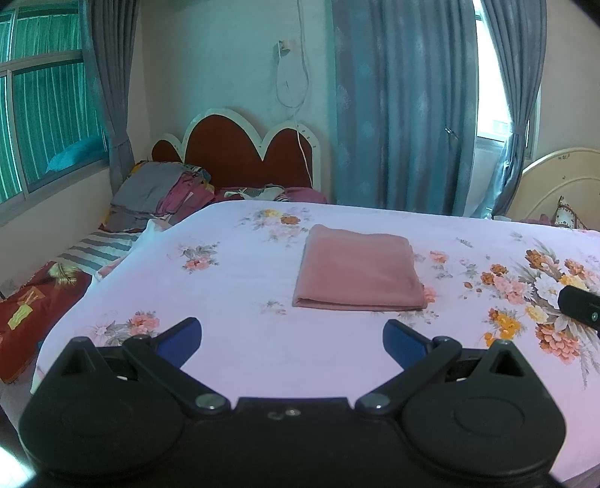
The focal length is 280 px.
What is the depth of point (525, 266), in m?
0.564
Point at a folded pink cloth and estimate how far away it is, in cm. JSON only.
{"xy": [358, 274], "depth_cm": 54.5}
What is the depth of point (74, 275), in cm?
92.9
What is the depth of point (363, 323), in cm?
45.9
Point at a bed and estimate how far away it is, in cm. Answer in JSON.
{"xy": [240, 270], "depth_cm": 60.9}
